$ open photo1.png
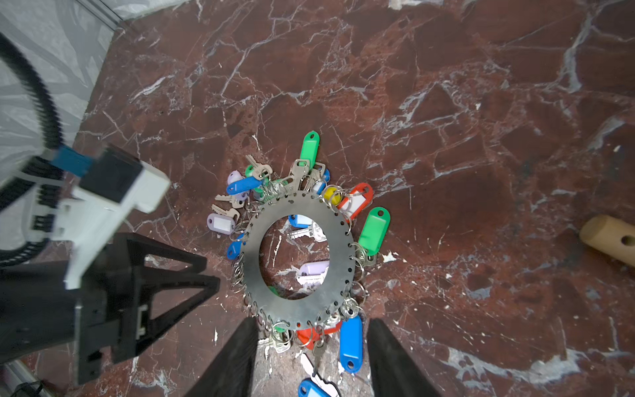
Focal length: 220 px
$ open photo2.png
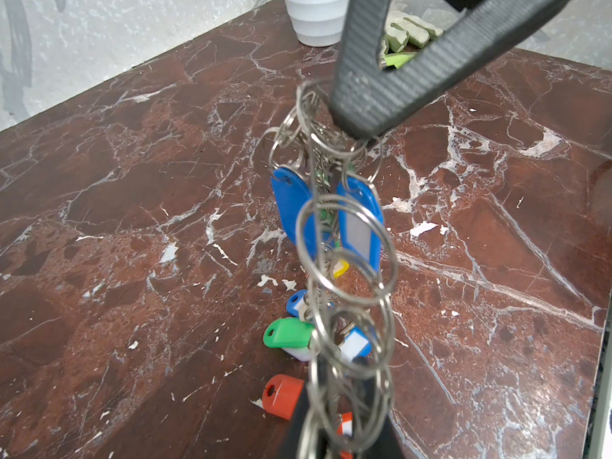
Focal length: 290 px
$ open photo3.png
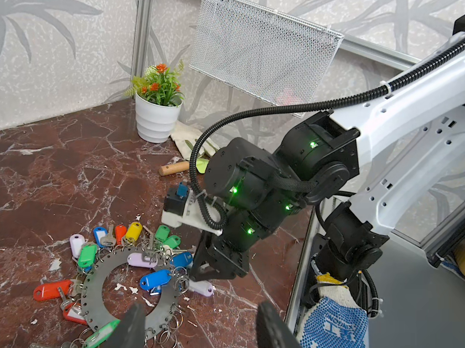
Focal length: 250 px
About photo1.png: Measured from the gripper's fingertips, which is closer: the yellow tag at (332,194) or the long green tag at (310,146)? The yellow tag
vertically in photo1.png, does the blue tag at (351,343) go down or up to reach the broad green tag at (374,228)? Up
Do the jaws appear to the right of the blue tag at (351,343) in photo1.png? Nope
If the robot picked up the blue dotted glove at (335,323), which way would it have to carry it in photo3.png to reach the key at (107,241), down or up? Up
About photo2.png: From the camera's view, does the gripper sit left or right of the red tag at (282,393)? Right
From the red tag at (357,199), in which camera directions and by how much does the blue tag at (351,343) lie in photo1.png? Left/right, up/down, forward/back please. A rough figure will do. Left by 1 centimetre, down by 13 centimetres, back by 3 centimetres
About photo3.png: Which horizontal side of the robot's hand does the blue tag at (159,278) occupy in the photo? Left
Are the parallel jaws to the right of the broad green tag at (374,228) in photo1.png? Nope
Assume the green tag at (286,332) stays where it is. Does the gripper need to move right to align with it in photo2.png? Nope
